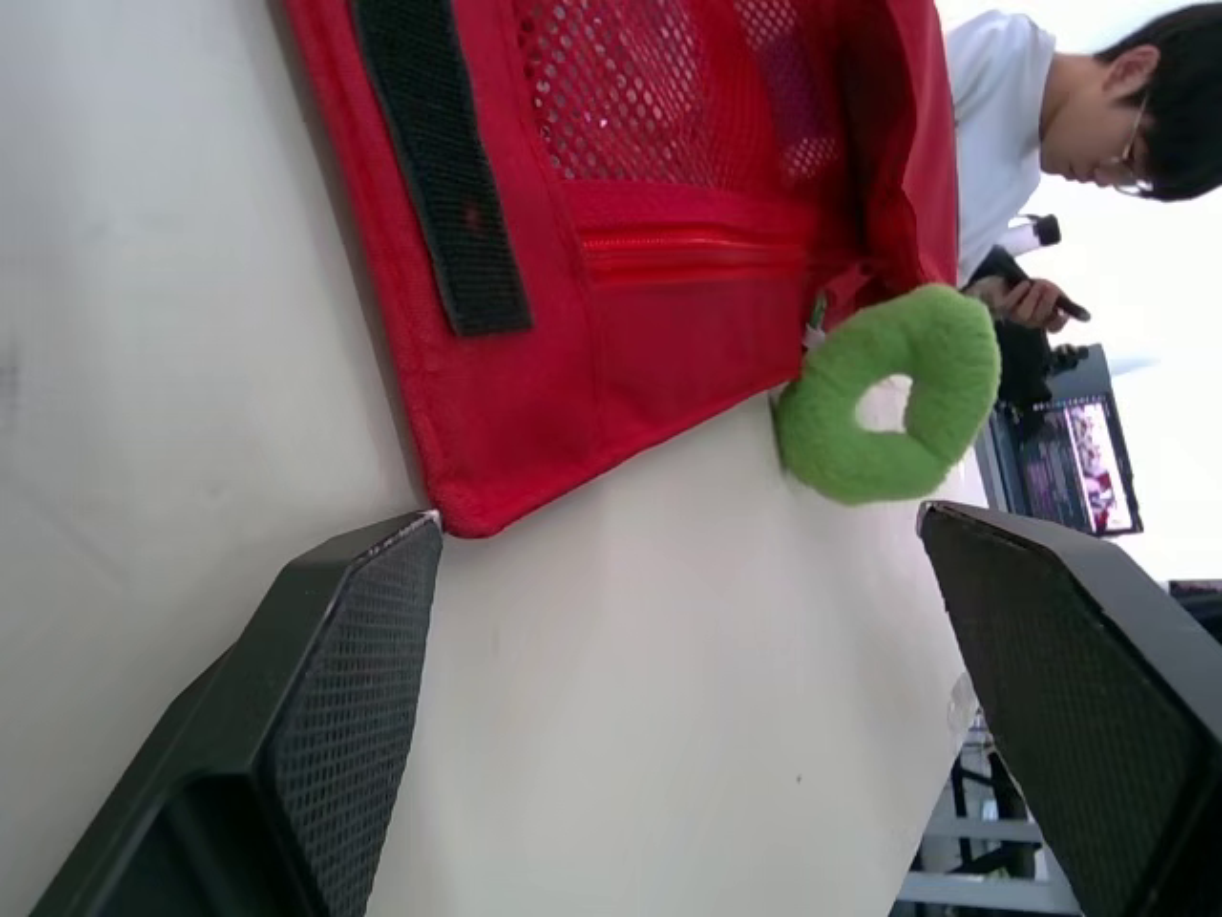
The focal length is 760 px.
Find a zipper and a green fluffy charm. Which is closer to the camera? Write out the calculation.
Zipper: pixel (694, 253), depth ≈ 17.3 cm
Green fluffy charm: pixel (930, 335), depth ≈ 23.2 cm
Comparison: 17.3 < 23.2
Answer: zipper
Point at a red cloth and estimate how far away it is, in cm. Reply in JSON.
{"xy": [707, 163], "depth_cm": 18.5}
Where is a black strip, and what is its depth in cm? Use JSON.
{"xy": [409, 39], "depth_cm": 10.6}
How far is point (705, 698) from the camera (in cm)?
16.8
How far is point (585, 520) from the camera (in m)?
0.14
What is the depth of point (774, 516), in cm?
23.5
